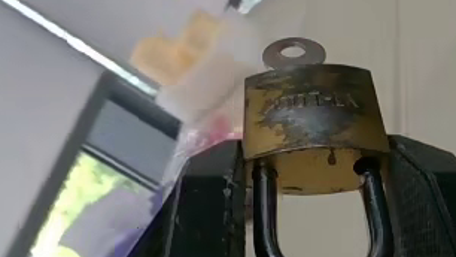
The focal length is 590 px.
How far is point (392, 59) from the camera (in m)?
0.406
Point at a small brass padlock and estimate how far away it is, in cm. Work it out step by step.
Location: (315, 135)
Edges: (251, 170), (385, 166)
Size in pixels = sqrt((385 - 251)^2 + (170 - 166)^2) = 134 px
True size: about 2.2 cm
Distance from the camera = focal length * true size / size in pixels = 590 * 2.2 / 134 = 9.7 cm
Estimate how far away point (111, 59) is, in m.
0.996
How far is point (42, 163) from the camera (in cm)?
83.7
